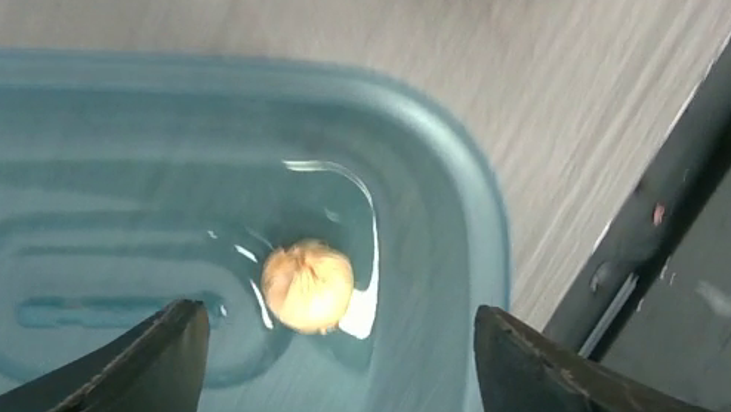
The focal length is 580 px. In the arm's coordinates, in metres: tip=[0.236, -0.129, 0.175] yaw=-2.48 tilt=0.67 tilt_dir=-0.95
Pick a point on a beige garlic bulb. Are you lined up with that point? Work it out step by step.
Beige garlic bulb: at (307, 276)
Where the gripper would land, going straight down: (331, 213)
Error right in the image: about -0.012 m
Error up in the image: about -0.022 m
Image right, in the arm's axes = (cos(yaw), sin(yaw)) = (cos(-2.48), sin(-2.48)) = (-0.789, -0.614)
Image up, in the arm's axes = (-sin(yaw), cos(yaw)) = (0.614, -0.789)
Move = error right * image right + error up * image up = -0.012 * (-0.789, -0.614) + (-0.022) * (0.614, -0.789) = (-0.004, 0.025) m
Goal = tip + move = (0.236, -0.129) + (-0.004, 0.025) = (0.232, -0.104) m
Length of the move = sqrt((-0.004)^2 + 0.025^2) = 0.025 m
Lined up (within 0.02 m)? 0.025 >= 0.02, so no
